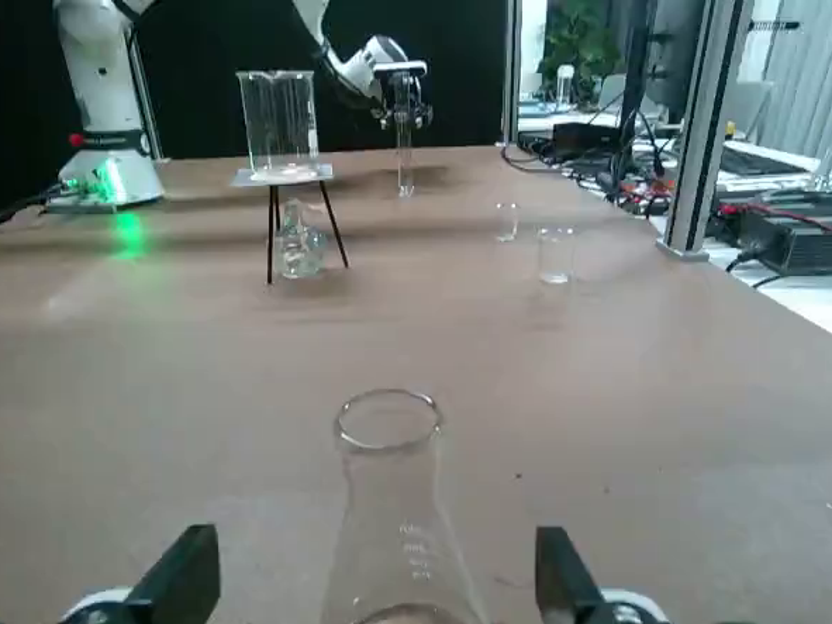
gripper lateral delta to the conical flask at (401, 612): Right: 0.003 meters
Vertical TCP aim correction toward the conical flask at (401, 612) (wrist cam): Down
the conical flask at (401, 612) distance from viewpoint: 0.274 meters
